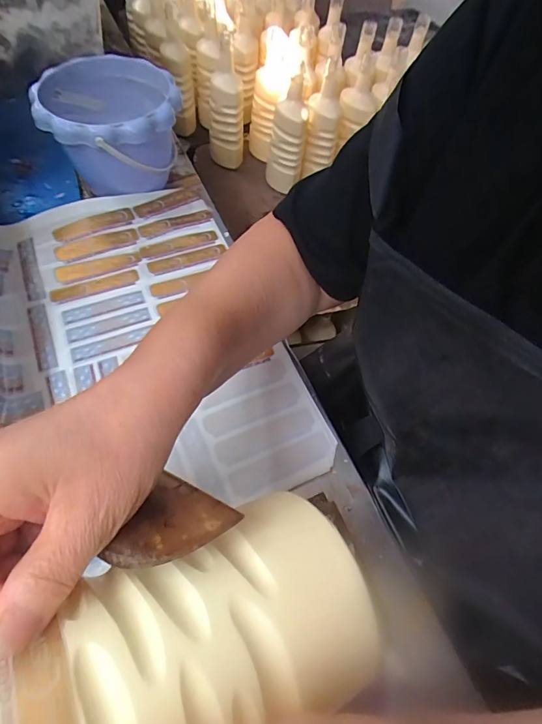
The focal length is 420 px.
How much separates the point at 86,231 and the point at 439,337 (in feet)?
1.345

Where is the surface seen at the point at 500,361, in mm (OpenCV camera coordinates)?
(117, 0, 211)

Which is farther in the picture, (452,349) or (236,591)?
(452,349)

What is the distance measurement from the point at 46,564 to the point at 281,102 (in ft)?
3.127

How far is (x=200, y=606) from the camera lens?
18.5 centimetres

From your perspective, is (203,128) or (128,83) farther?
(203,128)

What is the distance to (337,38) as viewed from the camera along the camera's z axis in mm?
913

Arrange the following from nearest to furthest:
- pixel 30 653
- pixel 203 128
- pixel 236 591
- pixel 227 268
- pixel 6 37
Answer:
pixel 30 653 < pixel 236 591 < pixel 227 268 < pixel 6 37 < pixel 203 128

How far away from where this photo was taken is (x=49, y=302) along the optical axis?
1.432 feet

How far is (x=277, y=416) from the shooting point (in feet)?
1.280

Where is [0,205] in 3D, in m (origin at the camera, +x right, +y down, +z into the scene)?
(-0.324, -0.188, 0.499)

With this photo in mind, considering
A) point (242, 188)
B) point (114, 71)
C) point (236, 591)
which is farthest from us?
point (242, 188)

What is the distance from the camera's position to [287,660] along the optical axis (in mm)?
184

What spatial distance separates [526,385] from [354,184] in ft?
0.619

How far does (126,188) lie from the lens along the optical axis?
503 mm

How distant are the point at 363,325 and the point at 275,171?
0.844m

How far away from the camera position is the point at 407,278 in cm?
23.5

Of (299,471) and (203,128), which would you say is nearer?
(299,471)

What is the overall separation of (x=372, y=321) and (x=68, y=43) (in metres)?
0.635

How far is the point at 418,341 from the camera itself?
0.248m

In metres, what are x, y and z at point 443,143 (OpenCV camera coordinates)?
(0.096, -0.122, 0.232)

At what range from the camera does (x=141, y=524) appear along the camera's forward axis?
7.57 inches

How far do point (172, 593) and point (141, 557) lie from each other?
0.024 metres
